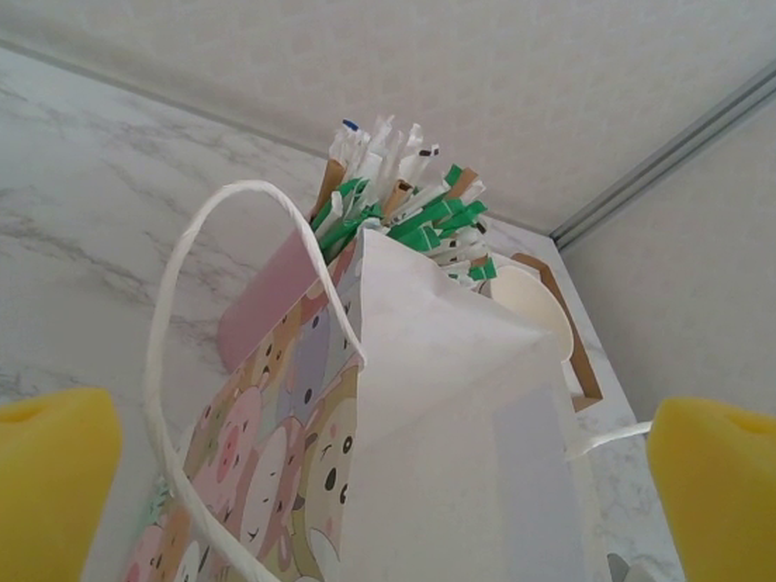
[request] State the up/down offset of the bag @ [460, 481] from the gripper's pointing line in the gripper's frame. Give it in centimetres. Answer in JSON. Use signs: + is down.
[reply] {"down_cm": 16.0}
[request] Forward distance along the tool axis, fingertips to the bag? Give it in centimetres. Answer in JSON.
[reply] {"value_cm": 11.4}
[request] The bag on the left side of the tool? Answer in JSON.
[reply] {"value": false}
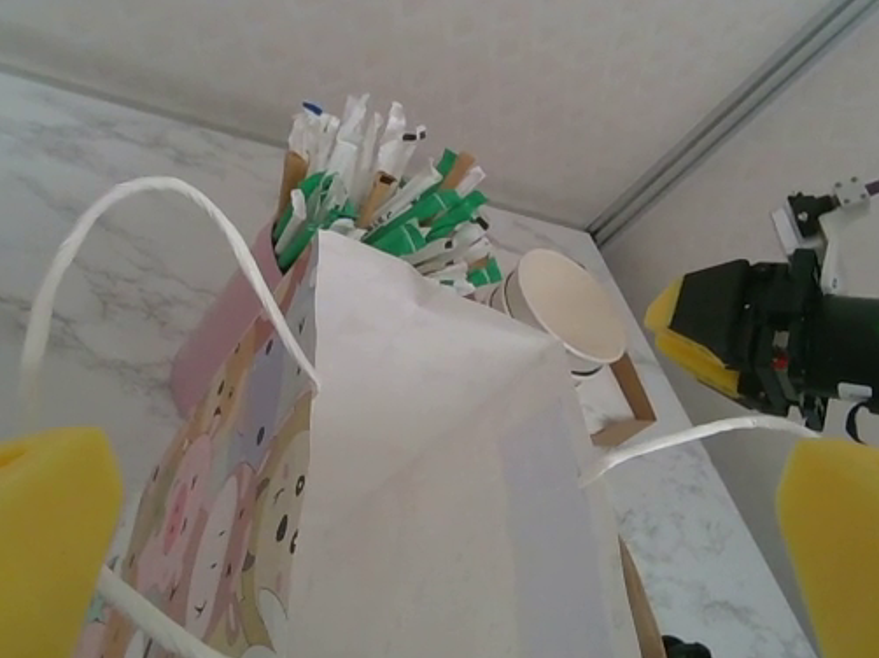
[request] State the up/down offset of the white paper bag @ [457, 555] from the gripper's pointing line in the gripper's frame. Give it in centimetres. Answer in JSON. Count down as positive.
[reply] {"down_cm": 17.1}
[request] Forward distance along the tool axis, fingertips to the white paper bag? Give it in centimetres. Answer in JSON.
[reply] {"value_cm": 11.6}
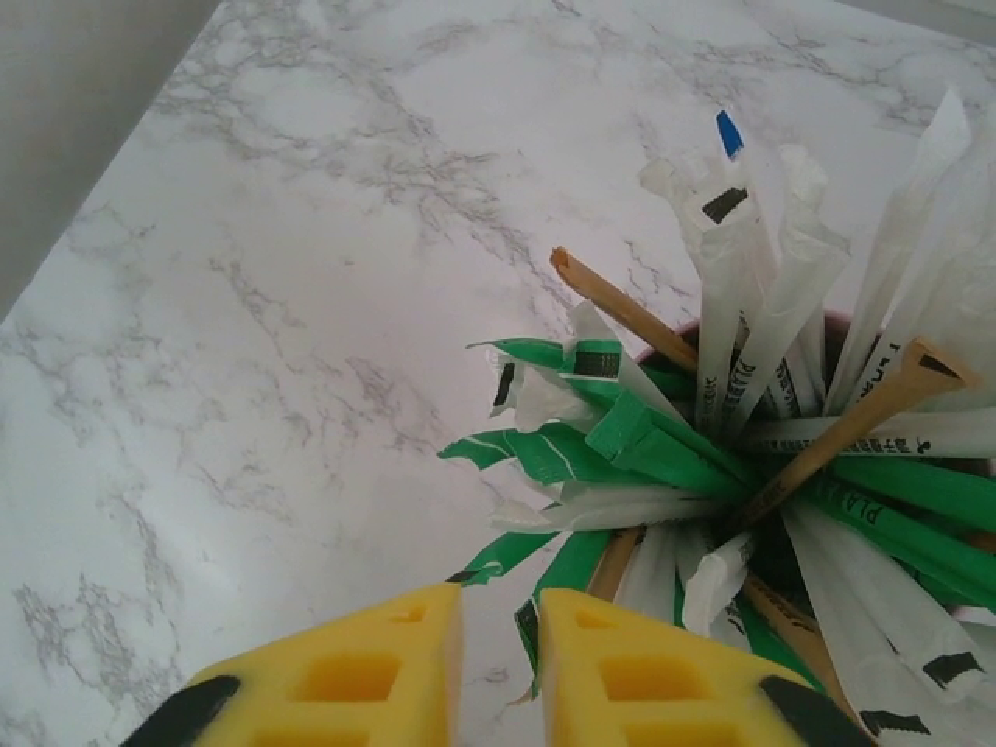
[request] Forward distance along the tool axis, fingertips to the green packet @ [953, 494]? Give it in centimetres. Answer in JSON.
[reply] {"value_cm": 3.6}
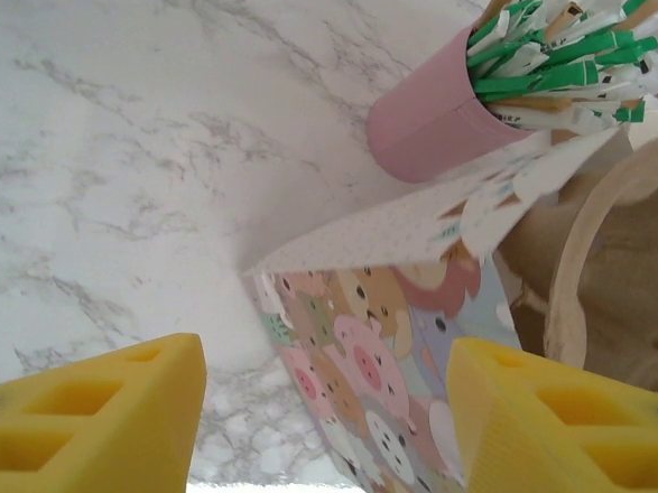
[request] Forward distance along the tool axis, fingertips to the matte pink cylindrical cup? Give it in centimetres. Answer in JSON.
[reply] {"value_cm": 30.1}
